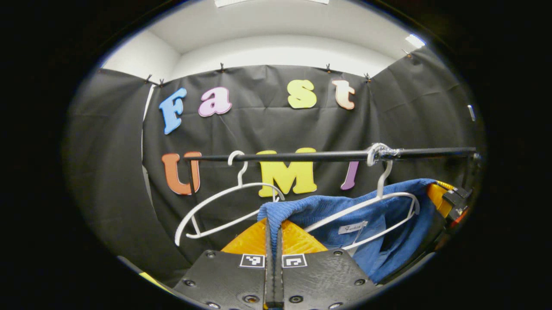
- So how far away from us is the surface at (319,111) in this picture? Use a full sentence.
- The camera sees the surface at (319,111) at a depth of 714 mm.
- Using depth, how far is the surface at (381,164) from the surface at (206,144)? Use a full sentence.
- From the surface at (381,164) to the surface at (206,144) it is 1111 mm.
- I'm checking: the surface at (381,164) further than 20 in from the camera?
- Yes
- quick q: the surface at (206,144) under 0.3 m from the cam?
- No
